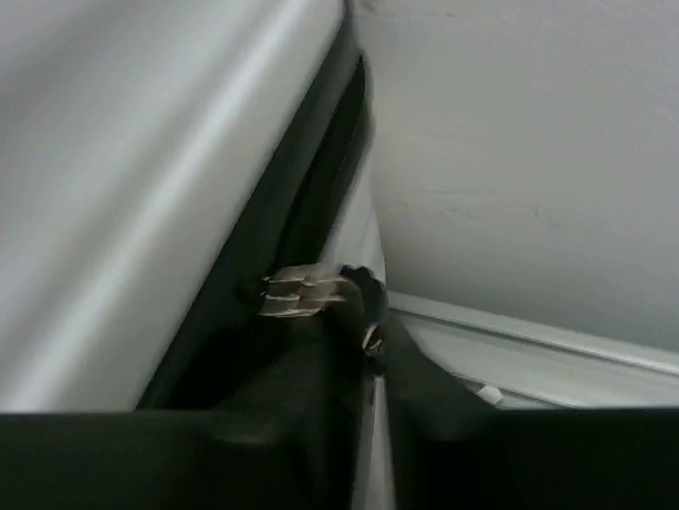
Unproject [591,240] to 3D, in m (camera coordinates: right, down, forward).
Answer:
(0.106, -0.006, 0.206)

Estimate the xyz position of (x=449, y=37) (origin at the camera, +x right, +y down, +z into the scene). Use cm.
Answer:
(3.9, -7.6, 17.4)

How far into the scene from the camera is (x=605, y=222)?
0.651ft

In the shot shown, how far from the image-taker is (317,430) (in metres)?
0.080

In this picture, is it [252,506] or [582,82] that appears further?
[582,82]

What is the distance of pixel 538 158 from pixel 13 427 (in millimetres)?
192

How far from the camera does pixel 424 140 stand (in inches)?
8.14

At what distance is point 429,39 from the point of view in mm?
178

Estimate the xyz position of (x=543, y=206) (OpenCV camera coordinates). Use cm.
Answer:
(8.4, -2.0, 20.4)

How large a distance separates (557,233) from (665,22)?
0.088 m

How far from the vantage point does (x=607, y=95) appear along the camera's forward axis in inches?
6.55

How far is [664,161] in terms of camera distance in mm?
174

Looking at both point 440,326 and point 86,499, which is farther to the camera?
point 440,326

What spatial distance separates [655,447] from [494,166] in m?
0.182

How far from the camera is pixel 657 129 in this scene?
0.168 meters

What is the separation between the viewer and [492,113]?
187 millimetres

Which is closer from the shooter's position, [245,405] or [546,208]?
[245,405]

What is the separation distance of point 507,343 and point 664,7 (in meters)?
0.147

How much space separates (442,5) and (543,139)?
61mm

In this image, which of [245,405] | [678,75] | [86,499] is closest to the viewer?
[86,499]

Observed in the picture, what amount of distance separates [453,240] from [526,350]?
60mm

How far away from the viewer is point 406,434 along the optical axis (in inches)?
2.62

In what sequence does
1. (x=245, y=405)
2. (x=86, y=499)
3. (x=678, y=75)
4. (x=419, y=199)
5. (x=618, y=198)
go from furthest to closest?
(x=419, y=199)
(x=618, y=198)
(x=678, y=75)
(x=245, y=405)
(x=86, y=499)
